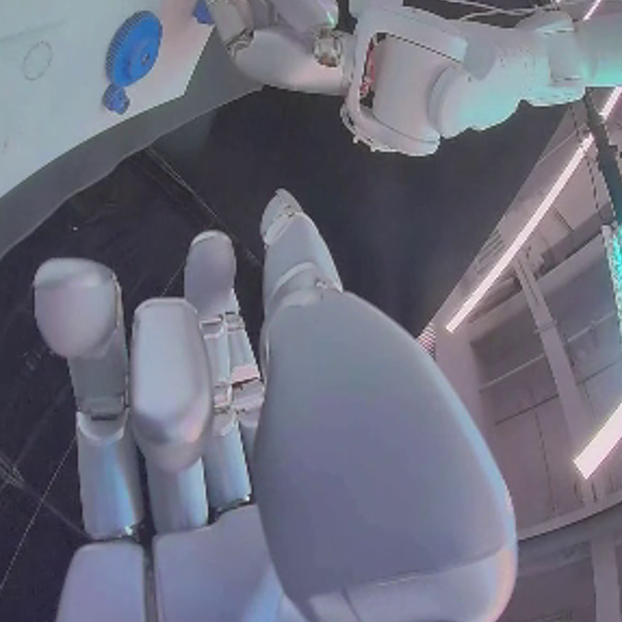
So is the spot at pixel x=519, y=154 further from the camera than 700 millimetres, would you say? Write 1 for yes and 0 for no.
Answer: 1
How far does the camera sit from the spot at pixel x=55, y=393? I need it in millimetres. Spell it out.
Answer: Five hundred twenty-three millimetres.
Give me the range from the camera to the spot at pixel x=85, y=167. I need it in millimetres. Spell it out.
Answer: Two hundred fifty-three millimetres.
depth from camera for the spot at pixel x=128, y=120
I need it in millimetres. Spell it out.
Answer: Two hundred eighty-two millimetres.
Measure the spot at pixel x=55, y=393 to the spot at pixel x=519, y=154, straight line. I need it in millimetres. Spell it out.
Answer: One thousand eight hundred eighty-three millimetres.
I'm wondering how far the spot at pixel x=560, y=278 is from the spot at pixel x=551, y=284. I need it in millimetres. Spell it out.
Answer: One hundred fifteen millimetres.
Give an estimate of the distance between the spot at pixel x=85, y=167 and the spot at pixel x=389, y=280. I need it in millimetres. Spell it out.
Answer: One thousand two hundred eight millimetres.
